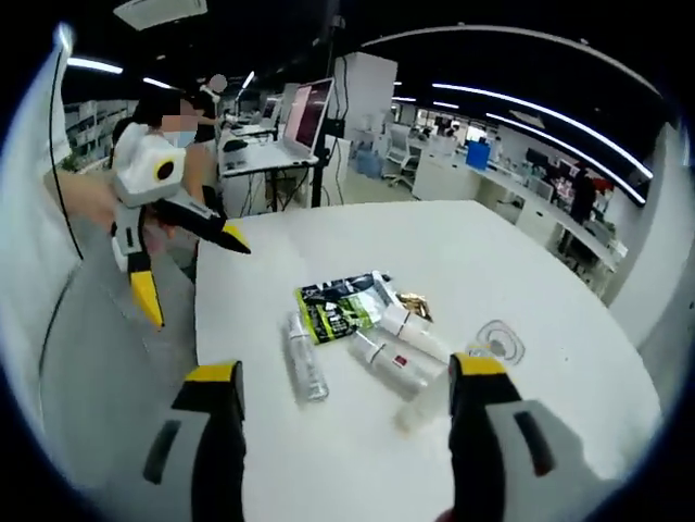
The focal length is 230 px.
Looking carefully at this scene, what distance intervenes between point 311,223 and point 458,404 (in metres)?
0.531

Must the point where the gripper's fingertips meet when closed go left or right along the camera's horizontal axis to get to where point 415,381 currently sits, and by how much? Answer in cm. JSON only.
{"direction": "right", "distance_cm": 7.1}

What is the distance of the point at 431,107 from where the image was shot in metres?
4.399

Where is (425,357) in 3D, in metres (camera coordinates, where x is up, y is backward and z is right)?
(-0.139, -0.291, 0.113)

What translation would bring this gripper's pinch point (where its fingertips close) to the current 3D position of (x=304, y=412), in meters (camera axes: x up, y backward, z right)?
(-0.116, -0.084, -0.057)

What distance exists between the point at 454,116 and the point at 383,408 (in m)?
5.992

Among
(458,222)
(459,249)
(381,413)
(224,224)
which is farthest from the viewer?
(458,222)

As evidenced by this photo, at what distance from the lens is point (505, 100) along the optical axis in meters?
3.120

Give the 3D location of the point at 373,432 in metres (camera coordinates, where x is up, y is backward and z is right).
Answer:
(-0.192, -0.201, 0.031)

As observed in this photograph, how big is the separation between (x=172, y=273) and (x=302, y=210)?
0.394m

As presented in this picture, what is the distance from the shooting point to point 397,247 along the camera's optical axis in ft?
1.713

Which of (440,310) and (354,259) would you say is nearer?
(440,310)

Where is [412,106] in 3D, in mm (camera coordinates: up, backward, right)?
(3803, -4536, 1643)

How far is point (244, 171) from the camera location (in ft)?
1.658

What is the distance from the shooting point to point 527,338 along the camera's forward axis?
12.71 inches

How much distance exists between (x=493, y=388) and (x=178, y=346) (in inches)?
13.82

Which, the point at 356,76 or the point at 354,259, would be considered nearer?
the point at 354,259

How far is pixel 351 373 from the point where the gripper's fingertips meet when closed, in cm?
16.1

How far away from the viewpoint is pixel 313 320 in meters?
0.323

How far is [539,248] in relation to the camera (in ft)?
2.288

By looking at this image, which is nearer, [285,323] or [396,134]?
[285,323]

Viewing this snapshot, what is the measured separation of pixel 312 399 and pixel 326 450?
63 millimetres

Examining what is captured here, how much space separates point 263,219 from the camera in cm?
55.3

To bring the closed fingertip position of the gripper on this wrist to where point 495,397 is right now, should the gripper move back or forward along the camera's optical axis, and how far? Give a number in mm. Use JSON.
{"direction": "back", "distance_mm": 70}

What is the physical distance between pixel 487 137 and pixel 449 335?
555.4cm

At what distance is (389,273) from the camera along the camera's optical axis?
17.20 inches

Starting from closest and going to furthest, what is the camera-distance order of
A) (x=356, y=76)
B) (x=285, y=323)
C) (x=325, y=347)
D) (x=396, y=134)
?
1. (x=325, y=347)
2. (x=285, y=323)
3. (x=396, y=134)
4. (x=356, y=76)
